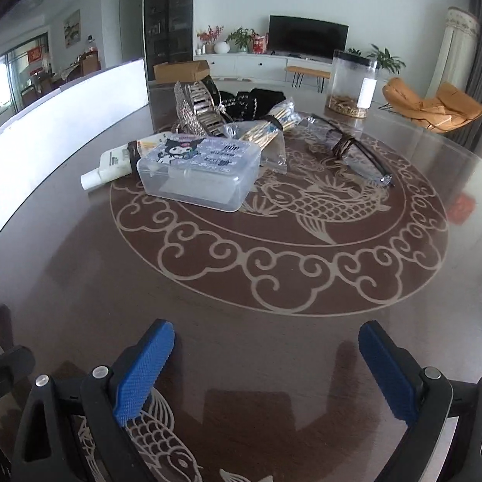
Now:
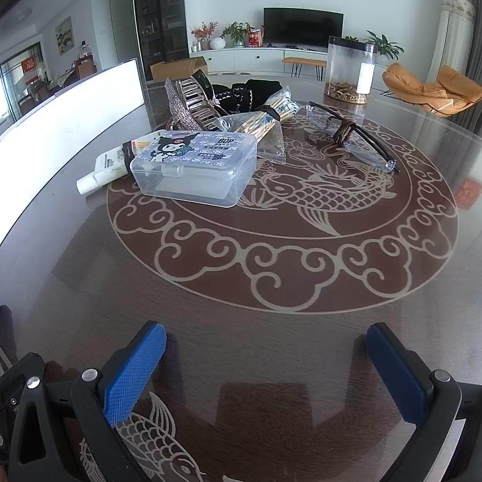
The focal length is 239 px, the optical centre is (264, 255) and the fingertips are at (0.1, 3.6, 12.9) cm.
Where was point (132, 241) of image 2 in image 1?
[135, 239]
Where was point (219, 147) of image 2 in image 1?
[225, 153]
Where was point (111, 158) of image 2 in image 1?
[116, 156]
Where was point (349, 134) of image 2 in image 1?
[348, 147]
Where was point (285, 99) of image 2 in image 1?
[288, 110]
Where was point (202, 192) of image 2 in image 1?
[206, 196]
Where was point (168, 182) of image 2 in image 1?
[172, 184]
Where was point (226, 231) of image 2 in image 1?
[228, 234]
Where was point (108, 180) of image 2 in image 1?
[112, 177]
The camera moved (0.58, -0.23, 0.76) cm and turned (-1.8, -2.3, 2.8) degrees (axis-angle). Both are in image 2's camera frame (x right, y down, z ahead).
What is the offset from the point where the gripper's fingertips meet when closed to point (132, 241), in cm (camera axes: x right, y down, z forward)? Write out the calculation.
Match in image 1: (135, 239)
Lens distortion: too large to triangulate
Estimated depth ≈ 15.2 cm
Right of the camera ≈ -9.5 cm
Down from the camera ≈ -1.0 cm
From the fingertips = (right, down, depth) - fingertips = (-9.5, -1.0, 15.2) - (0.1, 3.6, 12.9) = (-9.6, -4.6, 2.3) cm
Between the fingers? no
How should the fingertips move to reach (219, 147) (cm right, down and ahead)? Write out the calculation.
Match in image 1: (225, 153)
Lens distortion: significant, but it mostly cancels in the depth
Corrected for the turn = (225, 153) rotated by (1.8, 2.3, -2.8) degrees = (229, 146)
Parallax in x = 229 - 219 = 10 px
Pixels from centre = 229 - 264 = -35 px
Depth = (focal length × move right - pixels from centre × move ahead) / parallax = (239 × 0.58 - (-35) × 0.76) / 10 = (138.62 - (-26.6)) / 10 = 165.22 / 10 = 16.5 cm
Right of the camera ≈ -3.4 cm
Down from the camera ≈ -8.2 cm
From the fingertips = (right, down, depth) - fingertips = (-3.4, -8.2, 16.5) - (0.1, 3.6, 12.9) = (-3.5, -11.8, 3.6) cm
Between the fingers? no
